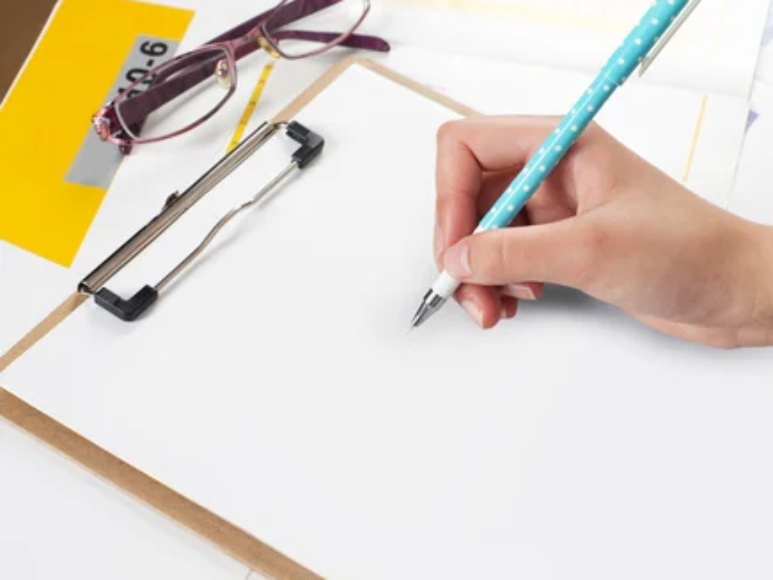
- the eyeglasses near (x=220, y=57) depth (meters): 0.701
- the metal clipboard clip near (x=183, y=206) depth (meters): 0.629
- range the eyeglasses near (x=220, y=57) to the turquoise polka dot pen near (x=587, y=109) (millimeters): 203
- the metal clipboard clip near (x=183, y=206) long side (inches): 4.1
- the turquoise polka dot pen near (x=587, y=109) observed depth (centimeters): 57.1
